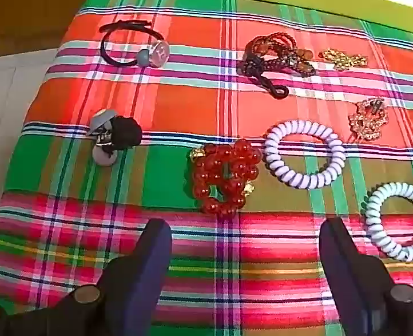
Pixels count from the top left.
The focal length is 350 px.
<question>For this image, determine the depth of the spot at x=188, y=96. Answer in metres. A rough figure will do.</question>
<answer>About 0.24 m from the camera.</answer>
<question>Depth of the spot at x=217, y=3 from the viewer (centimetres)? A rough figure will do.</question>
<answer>31 cm.</answer>
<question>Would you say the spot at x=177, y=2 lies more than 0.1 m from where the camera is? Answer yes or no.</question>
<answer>yes</answer>
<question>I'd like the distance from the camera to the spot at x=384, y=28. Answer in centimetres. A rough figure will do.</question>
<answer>It's roughly 31 cm from the lens.</answer>
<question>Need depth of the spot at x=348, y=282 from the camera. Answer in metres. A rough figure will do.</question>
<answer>I'd say 0.09 m.</answer>
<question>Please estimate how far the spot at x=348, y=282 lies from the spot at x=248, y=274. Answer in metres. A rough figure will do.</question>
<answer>0.10 m or so.</answer>
